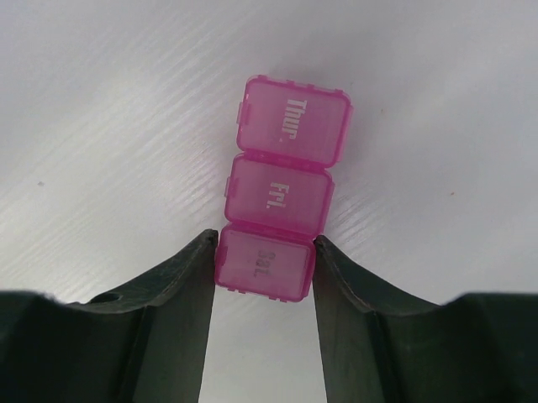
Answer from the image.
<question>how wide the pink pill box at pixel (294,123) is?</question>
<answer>Approx. 40 millimeters.</answer>
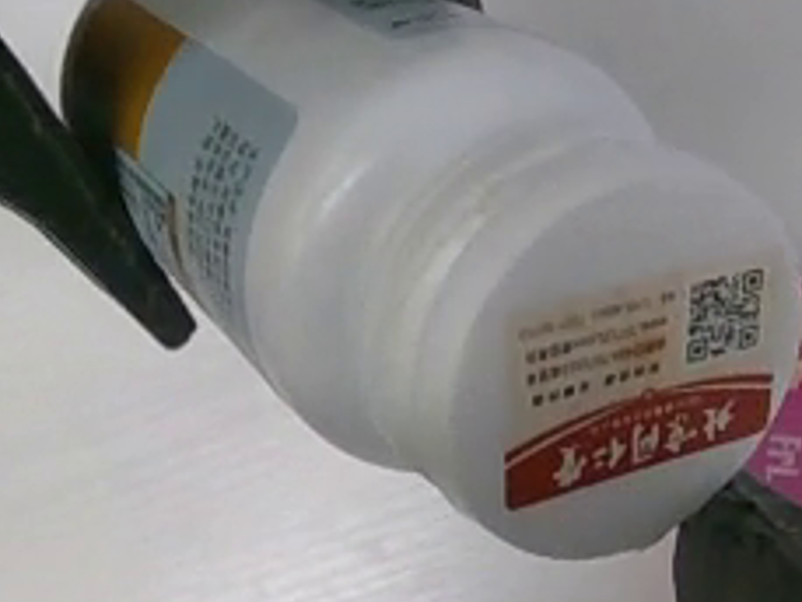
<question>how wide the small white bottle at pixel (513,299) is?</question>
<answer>Approx. 44 millimeters.</answer>
